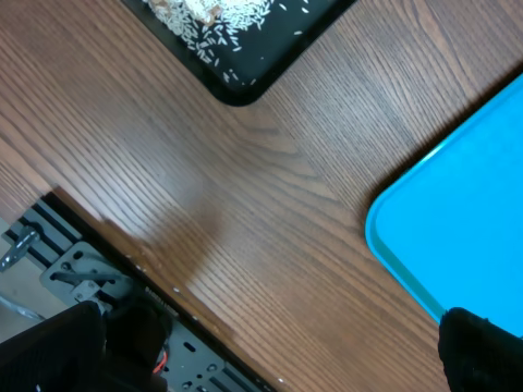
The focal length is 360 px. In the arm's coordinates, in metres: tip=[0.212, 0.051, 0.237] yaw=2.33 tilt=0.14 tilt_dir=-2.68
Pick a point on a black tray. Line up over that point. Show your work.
Black tray: pixel (270, 44)
Going straight down, the gripper lands at: (262, 148)
Offset right in the picture ≈ 0.007 m
Offset up in the picture ≈ 0.091 m
Picture right, in the arm's axes = (cos(yaw), sin(yaw)) = (cos(2.33), sin(2.33)) = (-0.688, 0.725)
Picture up, in the arm's axes = (-sin(yaw), cos(yaw)) = (-0.725, -0.688)
Move = offset right * picture right + offset up * picture up = 0.007 * (-0.688, 0.725) + 0.091 * (-0.725, -0.688) = (-0.071, -0.058) m
New position = tip + move = (0.212, 0.051) + (-0.071, -0.058) = (0.141, -0.007) m
Length of the move = sqrt((-0.071)^2 + (-0.058)^2) = 0.092 m
Lined up before the move (within 0.02 m)? 0.092 >= 0.02, so no
